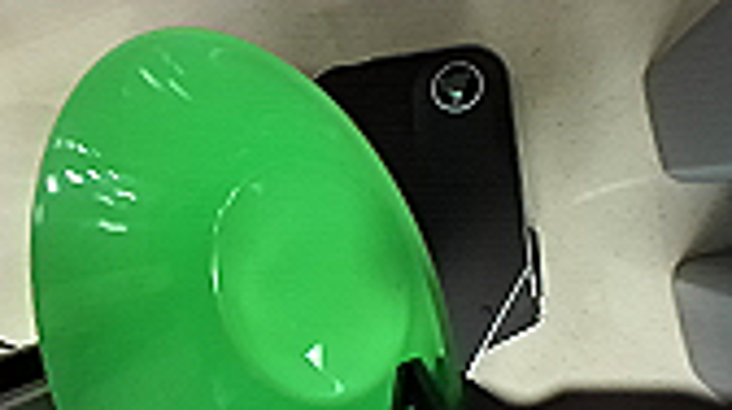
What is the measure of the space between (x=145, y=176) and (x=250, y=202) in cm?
4.8

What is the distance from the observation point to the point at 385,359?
0.164 m

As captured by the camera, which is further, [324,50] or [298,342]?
[324,50]

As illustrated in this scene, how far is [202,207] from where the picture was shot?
7.23 inches

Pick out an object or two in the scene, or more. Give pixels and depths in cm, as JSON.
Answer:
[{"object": "large bright green bowl", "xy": [220, 228], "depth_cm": 18.4}]

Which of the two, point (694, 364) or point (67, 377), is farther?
point (694, 364)

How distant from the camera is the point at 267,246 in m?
0.178

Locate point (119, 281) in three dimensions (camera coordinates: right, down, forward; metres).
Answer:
(-0.110, 0.034, 0.177)

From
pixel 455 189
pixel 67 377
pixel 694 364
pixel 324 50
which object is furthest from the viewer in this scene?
pixel 324 50

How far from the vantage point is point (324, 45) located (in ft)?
2.583

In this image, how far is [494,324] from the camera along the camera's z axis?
15.17 inches

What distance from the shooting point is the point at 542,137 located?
0.659 meters

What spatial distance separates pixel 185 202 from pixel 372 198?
89 millimetres

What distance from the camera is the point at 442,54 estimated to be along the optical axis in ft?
1.409

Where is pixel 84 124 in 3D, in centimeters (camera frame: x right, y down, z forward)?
(-12.2, -3.5, 17.1)

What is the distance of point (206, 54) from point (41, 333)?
140 millimetres

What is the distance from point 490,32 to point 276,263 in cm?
66.0

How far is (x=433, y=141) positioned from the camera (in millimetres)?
422
